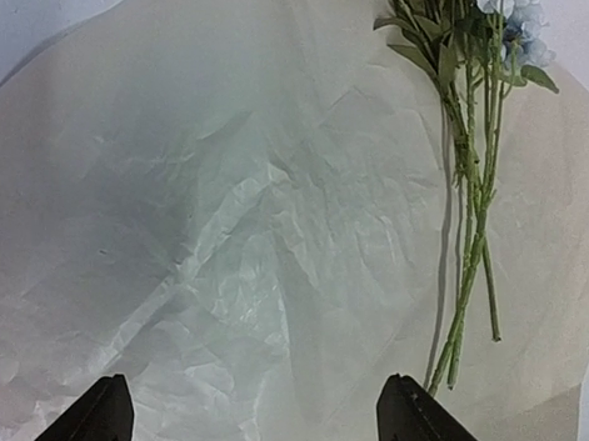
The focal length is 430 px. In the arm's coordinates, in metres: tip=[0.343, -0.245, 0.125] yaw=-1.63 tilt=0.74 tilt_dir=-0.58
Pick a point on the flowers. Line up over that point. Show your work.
Flowers: at (469, 180)
Going straight down, the gripper lands at: (160, 324)
Offset right in the picture: about 0.216 m
Offset up in the picture: about 0.087 m
Picture right, in the arm's axes = (cos(yaw), sin(yaw)) = (cos(-1.63), sin(-1.63)) = (-0.059, -0.998)
Picture up, in the arm's axes = (-sin(yaw), cos(yaw)) = (0.998, -0.059)
Move = offset right * picture right + offset up * picture up = 0.216 * (-0.059, -0.998) + 0.087 * (0.998, -0.059) = (0.074, -0.221) m
Target = tip + move = (0.343, -0.245) + (0.074, -0.221) = (0.417, -0.466) m
Length of the move = sqrt(0.074^2 + (-0.221)^2) = 0.233 m
Lined up already (within 0.02 m)? 0.233 >= 0.02, so no
